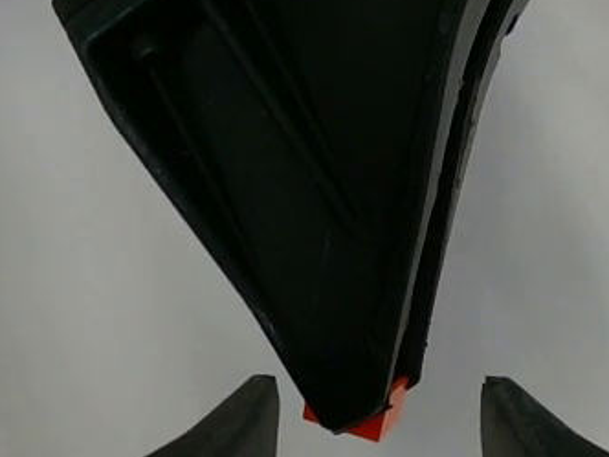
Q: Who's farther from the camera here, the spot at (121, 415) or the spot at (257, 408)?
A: the spot at (121, 415)
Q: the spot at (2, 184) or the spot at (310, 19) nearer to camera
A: the spot at (310, 19)
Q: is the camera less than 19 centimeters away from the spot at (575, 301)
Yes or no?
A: no
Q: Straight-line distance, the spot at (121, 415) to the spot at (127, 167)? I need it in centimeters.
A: 13.4 centimeters
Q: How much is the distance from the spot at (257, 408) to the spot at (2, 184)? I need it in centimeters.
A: 36.4 centimeters
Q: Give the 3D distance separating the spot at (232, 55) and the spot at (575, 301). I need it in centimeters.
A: 23.9 centimeters
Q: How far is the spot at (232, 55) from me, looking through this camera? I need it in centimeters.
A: 12.3 centimeters
